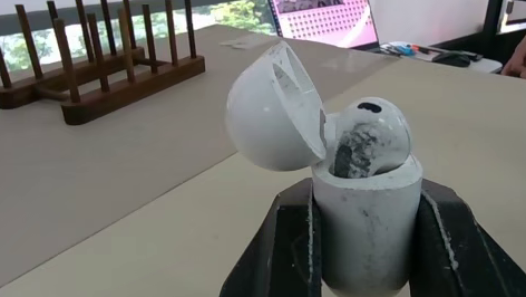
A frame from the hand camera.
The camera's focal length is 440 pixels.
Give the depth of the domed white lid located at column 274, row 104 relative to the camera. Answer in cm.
Roughly 7.1 cm.
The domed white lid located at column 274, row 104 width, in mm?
My estimate is 18 mm.
